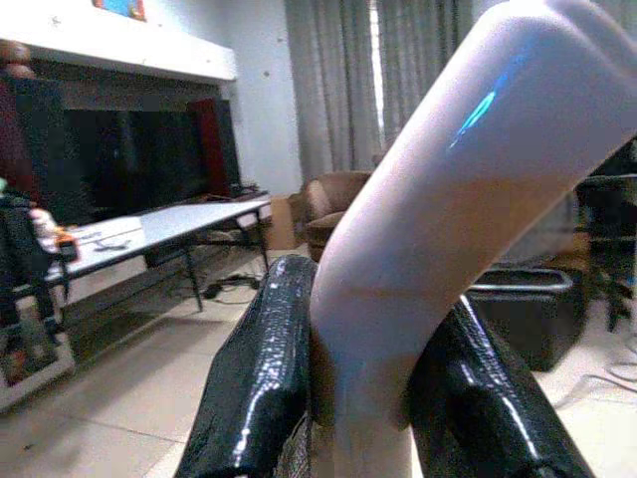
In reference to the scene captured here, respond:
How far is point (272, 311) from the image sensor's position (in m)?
0.067

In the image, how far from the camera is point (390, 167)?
0.202ft

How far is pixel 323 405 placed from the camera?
2.83 inches

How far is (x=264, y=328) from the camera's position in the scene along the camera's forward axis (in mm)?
63

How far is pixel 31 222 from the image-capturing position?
986 mm

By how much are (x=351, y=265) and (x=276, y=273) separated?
0.073ft

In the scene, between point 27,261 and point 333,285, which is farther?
point 27,261

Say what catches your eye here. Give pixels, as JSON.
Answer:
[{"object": "bent dustpan handle", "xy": [452, 234]}]

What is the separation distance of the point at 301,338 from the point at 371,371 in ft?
0.045

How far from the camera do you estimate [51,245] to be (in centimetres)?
113.5

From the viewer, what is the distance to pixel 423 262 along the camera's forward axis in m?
0.058

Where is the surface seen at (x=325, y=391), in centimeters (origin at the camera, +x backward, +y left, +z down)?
(-7.0, -0.1, 2.7)

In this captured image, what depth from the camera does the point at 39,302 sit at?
0.974m

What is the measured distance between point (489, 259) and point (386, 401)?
1.20 inches

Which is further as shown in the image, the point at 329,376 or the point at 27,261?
the point at 27,261

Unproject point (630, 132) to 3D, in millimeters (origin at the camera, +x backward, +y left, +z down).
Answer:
(-67, -52, -17)
